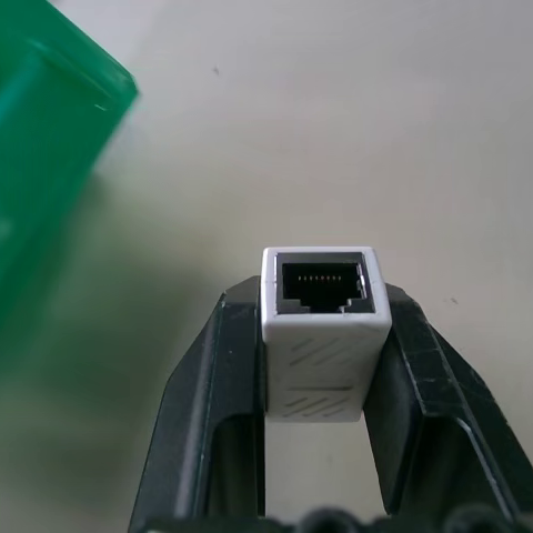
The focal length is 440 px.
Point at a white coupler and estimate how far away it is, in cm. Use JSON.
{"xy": [320, 323], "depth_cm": 6.8}
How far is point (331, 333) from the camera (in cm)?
6.9
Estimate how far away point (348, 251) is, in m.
0.077
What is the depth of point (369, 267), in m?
0.075
